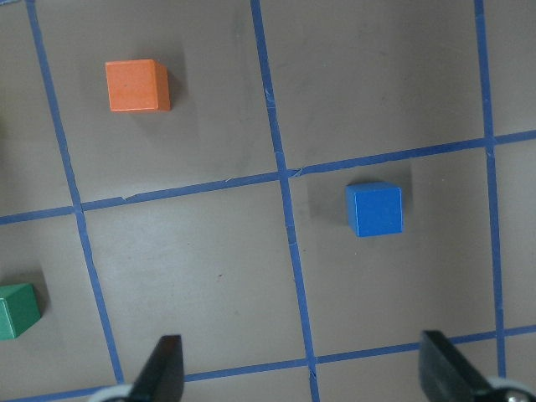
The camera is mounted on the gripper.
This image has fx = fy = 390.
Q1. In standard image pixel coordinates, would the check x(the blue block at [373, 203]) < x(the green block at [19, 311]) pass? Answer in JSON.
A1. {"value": "no"}

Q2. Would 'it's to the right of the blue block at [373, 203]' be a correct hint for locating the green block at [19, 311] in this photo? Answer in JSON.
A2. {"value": "no"}

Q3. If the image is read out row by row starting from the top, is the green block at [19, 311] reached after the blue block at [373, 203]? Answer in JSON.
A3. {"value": "yes"}

